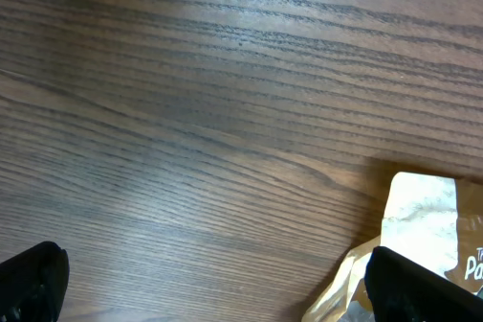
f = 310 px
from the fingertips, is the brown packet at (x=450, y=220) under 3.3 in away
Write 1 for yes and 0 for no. 0
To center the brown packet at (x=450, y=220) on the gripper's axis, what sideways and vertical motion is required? right by 5.5 in; down by 1.7 in
